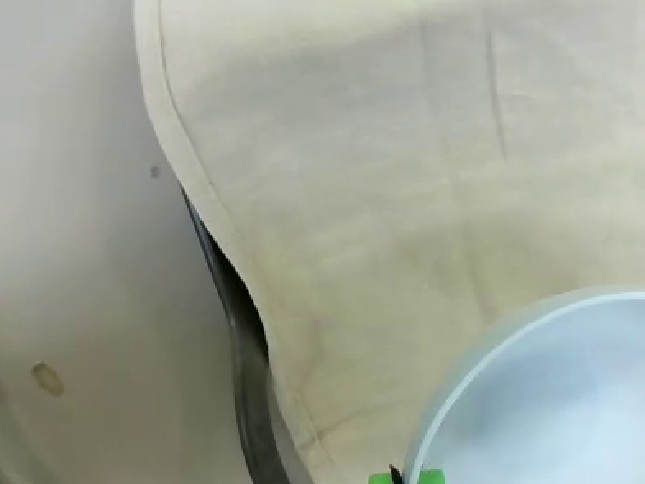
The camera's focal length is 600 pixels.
Query: Camera-to-spot at pixel <506, 50> range? Measure in centimetres.
Result: 19.5 centimeters
Query: Quick sanity check: the mat at <524, 97> more than 40 centimeters out from the camera? Write 1 for yes and 0 for no.
Result: 0
Query: what depth is the spot at pixel <420, 253> at
Measure in centimetres.
Result: 21.2 centimeters
Query: What's the camera's distance to the spot at pixel <394, 217>? Measure in centimetres.
Result: 20.8 centimeters
Query: Is the gap between the camera and the spot at pixel <210, 401> smaller than 10 centimeters? Write 1 for yes and 0 for no.
Result: 0
Query: What distance is the spot at pixel <238, 268> from the camera at? Measure in centimetres.
Result: 19.5 centimeters
Query: Estimate the camera's range to the spot at pixel <626, 127>. Measure in centimetres.
Result: 20.9 centimeters
Query: does the camera sit more than 10 centimeters from the spot at pixel <381, 79>
Write 1 for yes and 0 for no.
Result: 1
